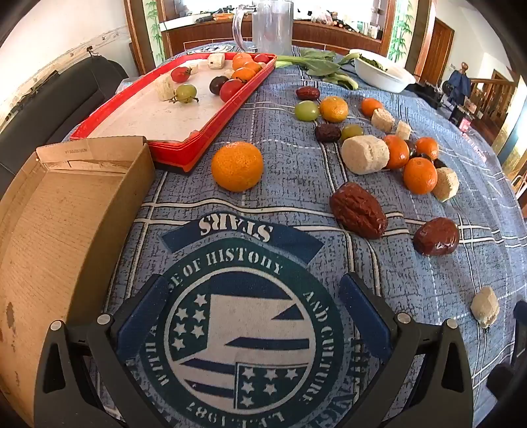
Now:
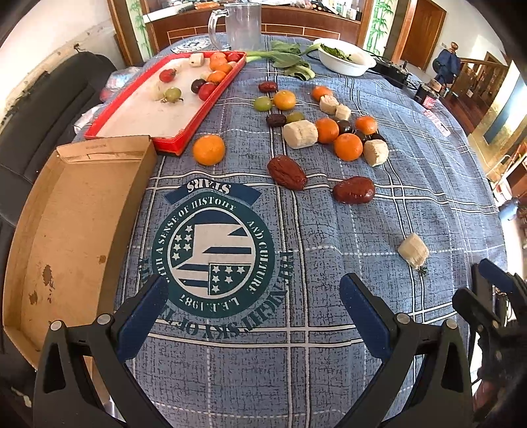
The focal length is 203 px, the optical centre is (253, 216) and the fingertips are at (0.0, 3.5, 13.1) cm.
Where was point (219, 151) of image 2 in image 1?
[256, 169]
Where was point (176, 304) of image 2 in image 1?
[180, 412]
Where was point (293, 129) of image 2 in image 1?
[362, 145]
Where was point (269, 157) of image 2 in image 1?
[327, 184]
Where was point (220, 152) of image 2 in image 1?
[257, 170]
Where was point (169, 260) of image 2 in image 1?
[167, 349]
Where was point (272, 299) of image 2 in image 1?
[335, 406]
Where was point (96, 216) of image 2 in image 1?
[63, 246]
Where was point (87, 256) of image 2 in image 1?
[49, 300]
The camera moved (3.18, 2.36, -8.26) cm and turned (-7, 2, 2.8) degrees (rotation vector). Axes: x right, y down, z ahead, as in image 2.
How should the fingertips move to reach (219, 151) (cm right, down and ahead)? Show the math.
In image 1: (256, 169)
Lens distortion: small
Without the rotation = (256, 169) rotated by (7, -2, -2.8) degrees = (246, 142)
Parallax in x = 246 - 219 = 27 px
Pixels from centre = 246 - 253 = -7 px
Depth = (focal length * move right - pixels from centre * move ahead) / parallax = (203 * 3.18 - (-7) * (-8.26)) / 27 = (645.54 - 57.82) / 27 = 587.72 / 27 = 21.8 cm
Right of the camera ≈ -3.8 cm
Down from the camera ≈ -7.3 cm
From the fingertips = (right, down, depth) - fingertips = (-3.8, -7.3, 21.8) - (0.0, 3.5, 13.1) = (-3.8, -10.8, 8.7) cm
Would the fingertips close on that exact spot? no
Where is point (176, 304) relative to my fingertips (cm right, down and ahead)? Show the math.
In image 1: (180, 412)
Lens distortion: too large to triangulate
Depth by eye ≈ 16.0 cm
Right of the camera ≈ -6.9 cm
Down from the camera ≈ 7.8 cm
From the fingertips = (right, down, depth) - fingertips = (-6.9, 7.8, 16.0) - (0.0, 3.5, 13.1) = (-6.9, 4.3, 2.9) cm
Would the fingertips close on that exact spot? no
